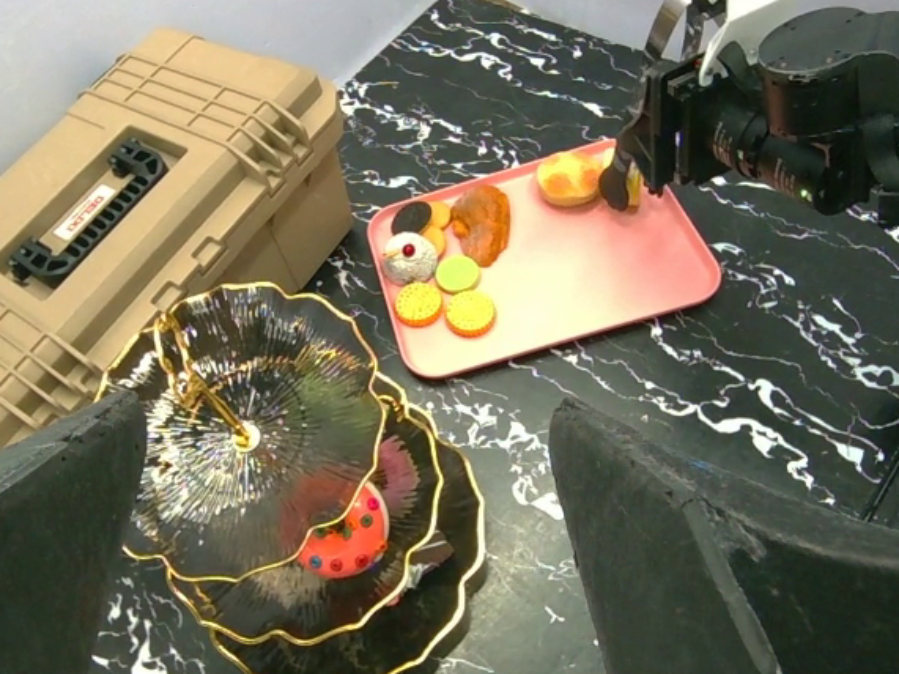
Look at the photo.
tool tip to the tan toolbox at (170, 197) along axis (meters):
0.337
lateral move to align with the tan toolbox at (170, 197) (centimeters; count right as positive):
-14.4
